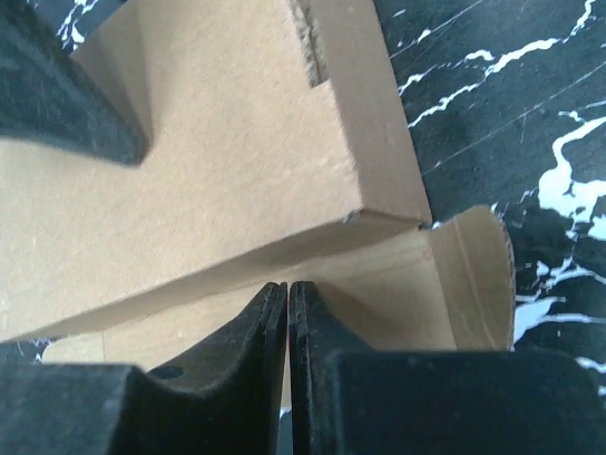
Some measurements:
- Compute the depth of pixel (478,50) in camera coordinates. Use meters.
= 0.131
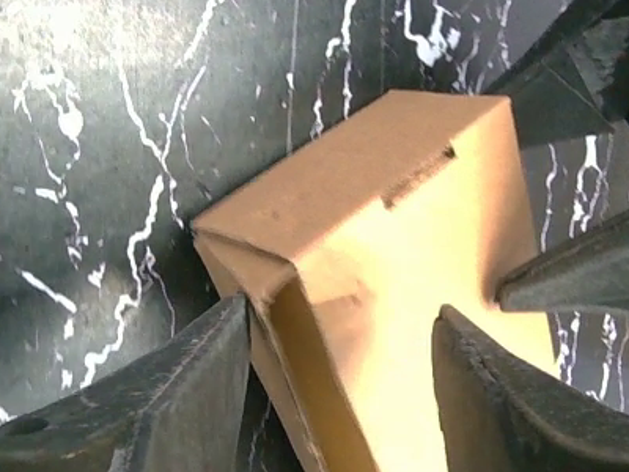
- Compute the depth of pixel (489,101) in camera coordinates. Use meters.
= 0.184
